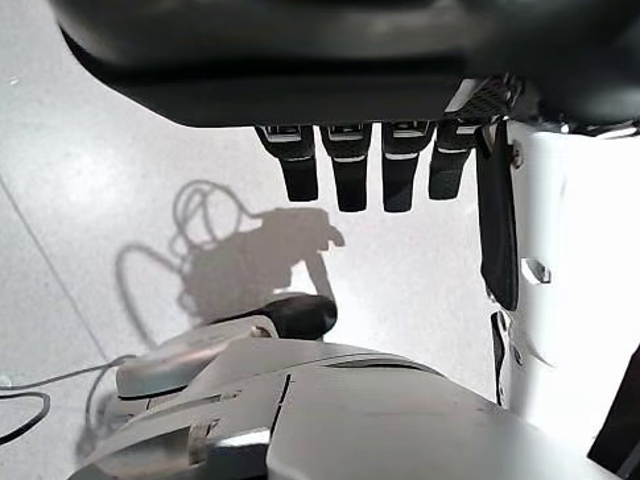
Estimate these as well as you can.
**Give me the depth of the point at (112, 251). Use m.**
0.568 m.

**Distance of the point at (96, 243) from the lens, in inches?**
I'd estimate 22.4 in.

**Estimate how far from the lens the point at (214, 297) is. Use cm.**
It's 56.5 cm away.

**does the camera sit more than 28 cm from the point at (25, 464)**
yes

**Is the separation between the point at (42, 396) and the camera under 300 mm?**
no

